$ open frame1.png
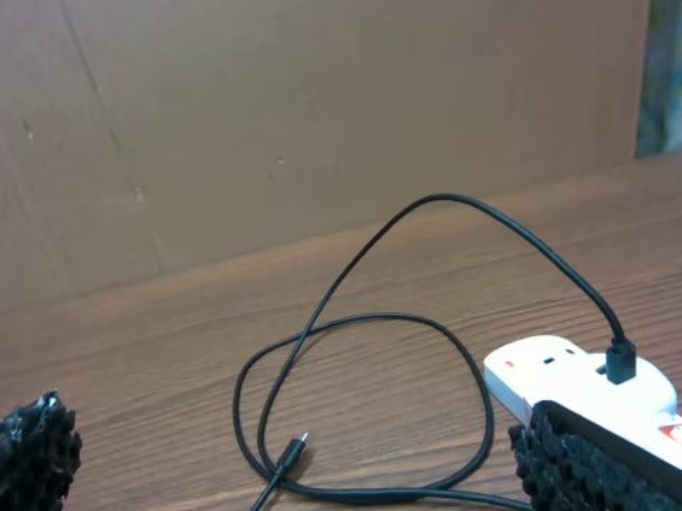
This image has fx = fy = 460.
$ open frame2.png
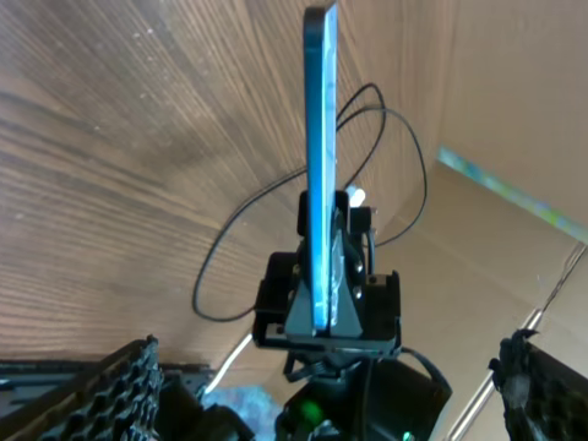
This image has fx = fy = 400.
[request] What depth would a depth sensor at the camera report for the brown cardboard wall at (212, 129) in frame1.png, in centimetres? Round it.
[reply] about 57 cm
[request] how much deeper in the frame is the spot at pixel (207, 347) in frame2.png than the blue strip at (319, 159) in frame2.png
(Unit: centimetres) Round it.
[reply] about 50 cm
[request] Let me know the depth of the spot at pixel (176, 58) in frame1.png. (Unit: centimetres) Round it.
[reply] about 53 cm
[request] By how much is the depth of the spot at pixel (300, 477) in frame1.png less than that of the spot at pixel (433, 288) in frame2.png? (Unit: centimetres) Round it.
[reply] 74 cm
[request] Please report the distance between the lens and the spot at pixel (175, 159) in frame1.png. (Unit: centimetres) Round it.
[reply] about 57 cm
